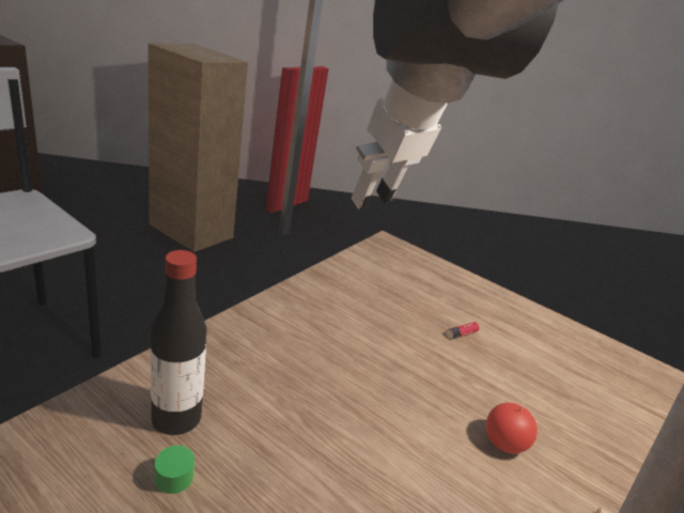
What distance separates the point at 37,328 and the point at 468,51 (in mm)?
1848

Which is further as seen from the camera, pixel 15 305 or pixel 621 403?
pixel 15 305

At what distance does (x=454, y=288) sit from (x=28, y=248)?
1152mm

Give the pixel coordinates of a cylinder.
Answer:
(174, 469)

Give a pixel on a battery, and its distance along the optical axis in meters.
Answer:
(463, 330), 0.873 meters

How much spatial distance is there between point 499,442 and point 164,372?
1.408 ft

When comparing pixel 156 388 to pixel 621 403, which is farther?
pixel 621 403

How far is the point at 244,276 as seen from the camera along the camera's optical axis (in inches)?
89.98

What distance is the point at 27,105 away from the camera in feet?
7.493

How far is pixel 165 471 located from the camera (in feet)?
1.727

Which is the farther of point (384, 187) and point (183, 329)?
point (384, 187)

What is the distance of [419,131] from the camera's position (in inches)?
19.08

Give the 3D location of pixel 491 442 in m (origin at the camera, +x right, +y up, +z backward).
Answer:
(0.203, -0.254, -0.680)

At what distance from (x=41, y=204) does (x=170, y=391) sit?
132.3 centimetres

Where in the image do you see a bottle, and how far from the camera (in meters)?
(177, 351), 0.537 meters

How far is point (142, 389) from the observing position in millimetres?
651

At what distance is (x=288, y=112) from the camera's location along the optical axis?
8.703ft

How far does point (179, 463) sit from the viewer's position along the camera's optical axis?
1.765 feet

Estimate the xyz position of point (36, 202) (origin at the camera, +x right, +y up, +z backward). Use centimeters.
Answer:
(-97.9, 17.3, -160.1)

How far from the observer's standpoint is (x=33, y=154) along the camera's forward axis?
239.8 cm
